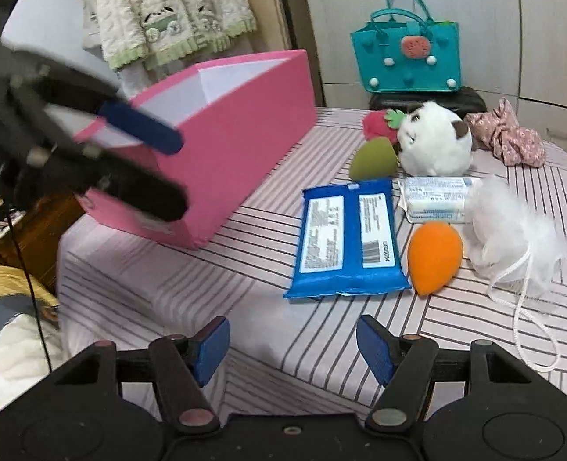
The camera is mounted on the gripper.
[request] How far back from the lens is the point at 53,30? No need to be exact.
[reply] Somewhere near 99 centimeters.
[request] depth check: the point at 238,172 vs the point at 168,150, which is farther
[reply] The more distant is the point at 238,172.
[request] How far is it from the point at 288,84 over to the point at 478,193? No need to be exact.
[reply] I'd say 26 centimeters.
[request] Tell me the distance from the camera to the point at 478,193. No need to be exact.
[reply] 20 centimeters from the camera.
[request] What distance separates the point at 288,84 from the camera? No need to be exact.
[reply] I'd say 37 centimeters.
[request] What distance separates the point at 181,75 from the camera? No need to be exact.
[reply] 47 centimeters.
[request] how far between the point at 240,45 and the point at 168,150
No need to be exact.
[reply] ~117 centimeters
